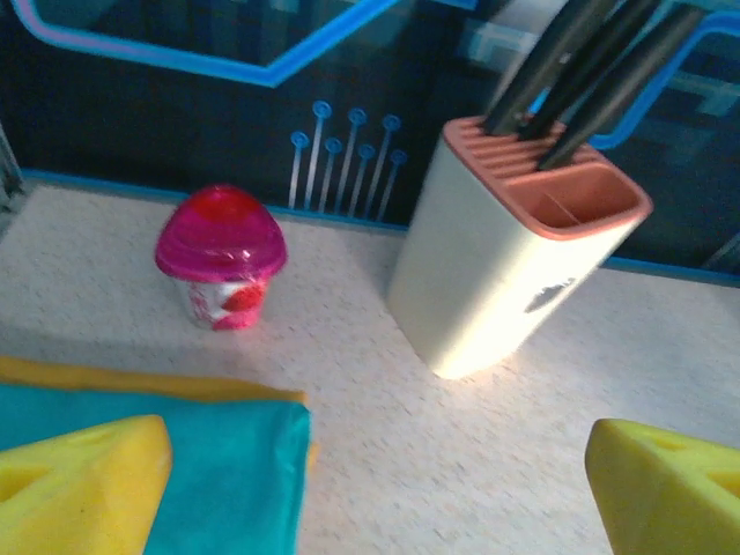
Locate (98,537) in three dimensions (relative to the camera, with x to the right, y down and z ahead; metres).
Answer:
(-0.044, 0.042, 0.072)

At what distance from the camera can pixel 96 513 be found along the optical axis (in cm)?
7.1

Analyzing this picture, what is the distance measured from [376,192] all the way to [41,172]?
382mm

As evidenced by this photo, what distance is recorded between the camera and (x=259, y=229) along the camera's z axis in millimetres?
356

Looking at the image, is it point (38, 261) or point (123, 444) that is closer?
point (123, 444)

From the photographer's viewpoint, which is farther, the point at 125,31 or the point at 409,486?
the point at 125,31

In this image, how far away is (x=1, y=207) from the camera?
18.12 inches

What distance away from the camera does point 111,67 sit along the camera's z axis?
0.421 m

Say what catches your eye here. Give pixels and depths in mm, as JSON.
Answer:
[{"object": "yellow shirt", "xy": [140, 379], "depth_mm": 322}, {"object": "teal shirt", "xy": [221, 464], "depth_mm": 250}]

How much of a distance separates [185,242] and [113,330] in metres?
0.121

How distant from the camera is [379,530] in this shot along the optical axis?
33.2cm

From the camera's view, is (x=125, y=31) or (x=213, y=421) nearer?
(x=213, y=421)

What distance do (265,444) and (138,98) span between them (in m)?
0.372

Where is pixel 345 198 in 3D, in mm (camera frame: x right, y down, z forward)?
(-30, -95, 544)

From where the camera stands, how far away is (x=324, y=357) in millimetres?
415

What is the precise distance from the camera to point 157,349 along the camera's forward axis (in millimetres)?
383

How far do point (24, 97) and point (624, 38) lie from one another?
528mm

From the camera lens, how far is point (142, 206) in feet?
1.584
